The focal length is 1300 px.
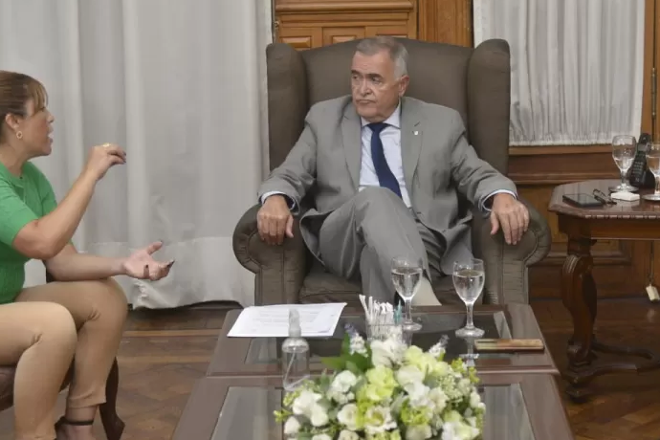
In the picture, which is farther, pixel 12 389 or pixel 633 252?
pixel 633 252

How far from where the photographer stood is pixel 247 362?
8.86ft

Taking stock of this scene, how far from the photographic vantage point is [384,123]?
387 cm

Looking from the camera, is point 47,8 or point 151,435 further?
point 47,8

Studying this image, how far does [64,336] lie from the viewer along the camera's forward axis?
307 centimetres

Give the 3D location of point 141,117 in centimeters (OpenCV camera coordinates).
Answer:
(-67, -36, 463)

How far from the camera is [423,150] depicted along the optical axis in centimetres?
380

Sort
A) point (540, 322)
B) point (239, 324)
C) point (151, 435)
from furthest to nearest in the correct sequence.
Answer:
point (540, 322), point (151, 435), point (239, 324)

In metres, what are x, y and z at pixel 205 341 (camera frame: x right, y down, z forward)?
(-0.42, 0.42, 4.43)

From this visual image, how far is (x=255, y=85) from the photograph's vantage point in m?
4.60

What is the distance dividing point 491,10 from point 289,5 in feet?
2.30

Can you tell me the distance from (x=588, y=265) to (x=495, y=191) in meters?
0.34

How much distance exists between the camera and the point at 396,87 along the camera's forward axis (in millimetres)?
3827

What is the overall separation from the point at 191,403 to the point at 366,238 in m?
1.07

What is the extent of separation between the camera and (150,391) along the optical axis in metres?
3.94

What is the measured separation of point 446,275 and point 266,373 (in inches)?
43.1

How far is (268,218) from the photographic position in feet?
11.5

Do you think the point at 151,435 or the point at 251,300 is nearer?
the point at 151,435

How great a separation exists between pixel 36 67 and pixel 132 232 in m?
0.67

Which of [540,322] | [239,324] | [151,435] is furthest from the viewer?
[540,322]

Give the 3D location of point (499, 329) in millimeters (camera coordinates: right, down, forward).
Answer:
(380, 245, 2885)

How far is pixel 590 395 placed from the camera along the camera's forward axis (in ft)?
12.4

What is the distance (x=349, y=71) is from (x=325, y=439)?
2273 mm
